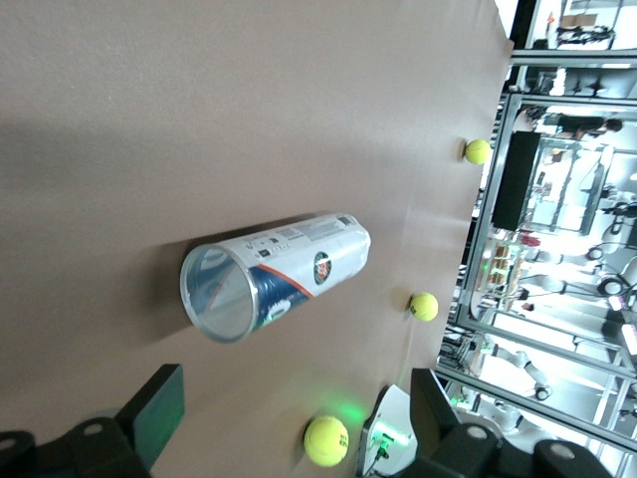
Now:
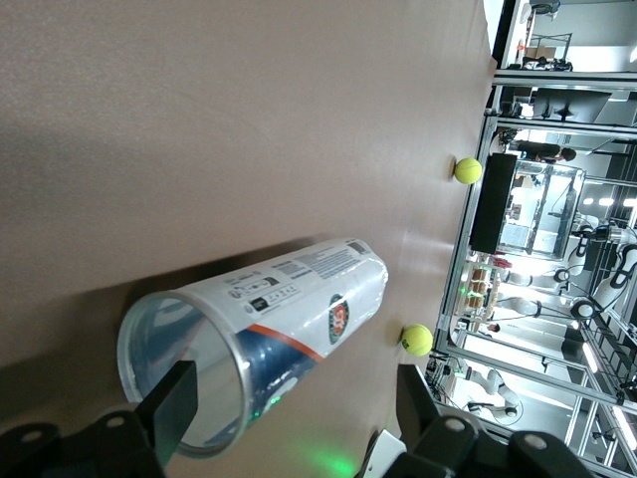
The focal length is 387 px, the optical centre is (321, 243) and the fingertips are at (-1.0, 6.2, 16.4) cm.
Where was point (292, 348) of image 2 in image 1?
[286, 282]
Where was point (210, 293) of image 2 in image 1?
[235, 245]
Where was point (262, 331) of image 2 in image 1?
[265, 269]
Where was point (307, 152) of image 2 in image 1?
[307, 140]
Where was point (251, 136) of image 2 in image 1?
[257, 130]
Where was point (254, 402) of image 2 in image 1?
[259, 314]
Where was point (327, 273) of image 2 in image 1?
[316, 237]
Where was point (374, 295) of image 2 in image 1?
[357, 255]
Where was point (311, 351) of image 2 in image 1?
[300, 286]
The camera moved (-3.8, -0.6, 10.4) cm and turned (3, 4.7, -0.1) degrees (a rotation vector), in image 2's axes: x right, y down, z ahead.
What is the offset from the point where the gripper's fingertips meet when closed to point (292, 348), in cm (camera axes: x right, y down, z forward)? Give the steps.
Match in image 1: (286, 282)
Lens distortion: small
Without the rotation = (286, 282) rotated by (-3, -4.7, 0.1) degrees = (253, 303)
Shift in y = 303 − 348 = -45 px
Pixels from centre = 303 − 243 = 60 px
Depth = (focal length × move down − pixels from centre × move ahead) / shift = (387 × (-0.6) − 60 × 10.4) / (-45) = (-232.2 − 624) / (-45) = -856.2 / (-45) = 19.0 cm
Right of the camera = (x − centre x) × depth / focal length = (292 − 321) × 19.0 / 387 = -1.4 cm
Down from the camera = (y − centre y) × depth / focal length = (348 − 243) × 19.0 / 387 = 5.2 cm
Offset = (right, down, depth) − fingertips = (-1.4, 5.2, 19.0) − (-1.0, 6.2, 16.4) = (-0.4, -1.0, 2.6) cm
Between the fingers? no
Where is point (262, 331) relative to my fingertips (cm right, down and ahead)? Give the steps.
Match in image 1: (265, 269)
Lens distortion: small
Without the rotation = (265, 269) rotated by (-3, -4.7, 0.1) degrees = (232, 290)
Shift in y = 290 − 331 = -41 px
Pixels from centre = 290 − 243 = 47 px
Depth = (focal length × move down − pixels from centre × move ahead) / shift = (387 × (-0.6) − 47 × 10.4) / (-41) = (-232.2 − 488.8) / (-41) = -721 / (-41) = 17.6 cm
Right of the camera = (x − centre x) × depth / focal length = (262 − 321) × 17.6 / 387 = -2.7 cm
Down from the camera = (y − centre y) × depth / focal length = (331 − 243) × 17.6 / 387 = 4.0 cm
Offset = (right, down, depth) − fingertips = (-2.7, 4.0, 17.6) − (-1.0, 6.2, 16.4) = (-1.7, -2.2, 1.2) cm
Between the fingers? no
